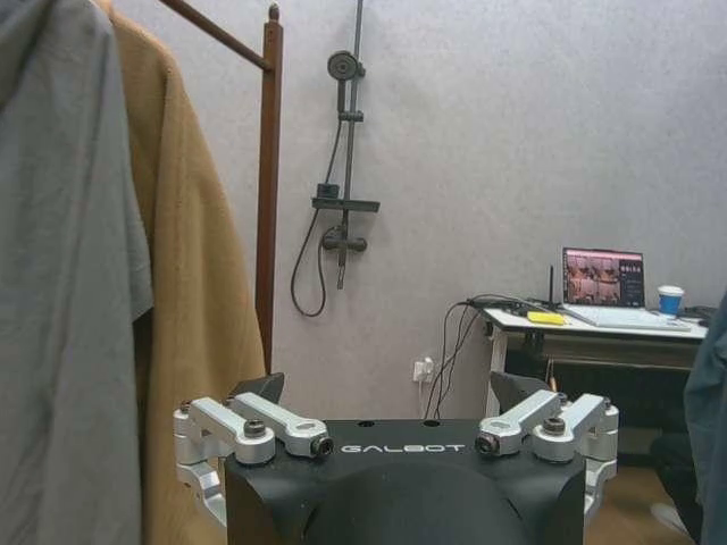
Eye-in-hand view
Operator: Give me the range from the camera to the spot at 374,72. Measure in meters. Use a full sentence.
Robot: Relative to the camera, the spot at 374,72 sits at a depth of 1.881 m.
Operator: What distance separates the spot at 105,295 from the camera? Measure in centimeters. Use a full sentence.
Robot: The spot at 105,295 is at a depth of 42.0 cm.
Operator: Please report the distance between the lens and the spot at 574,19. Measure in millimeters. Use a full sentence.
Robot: The spot at 574,19 sits 1859 mm from the camera.
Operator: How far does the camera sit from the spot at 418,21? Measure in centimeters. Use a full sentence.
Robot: The estimated depth of the spot at 418,21 from the camera is 185.8 cm.
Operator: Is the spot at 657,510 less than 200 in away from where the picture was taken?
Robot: yes
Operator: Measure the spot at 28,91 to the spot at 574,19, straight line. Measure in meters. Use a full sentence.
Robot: The actual distance between the spot at 28,91 and the spot at 574,19 is close to 2.063 m.
